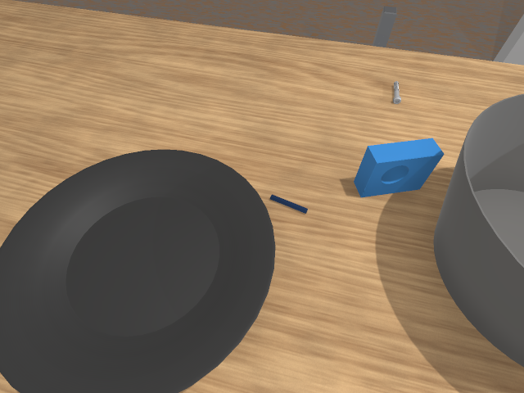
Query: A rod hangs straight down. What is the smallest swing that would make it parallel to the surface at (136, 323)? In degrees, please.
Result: 90
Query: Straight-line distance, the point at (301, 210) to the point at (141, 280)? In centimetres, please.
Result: 15.1
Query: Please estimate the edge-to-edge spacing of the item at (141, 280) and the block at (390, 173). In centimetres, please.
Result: 9.7
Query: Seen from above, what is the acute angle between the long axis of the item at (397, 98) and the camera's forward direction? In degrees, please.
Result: 12
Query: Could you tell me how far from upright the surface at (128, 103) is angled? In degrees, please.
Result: 90
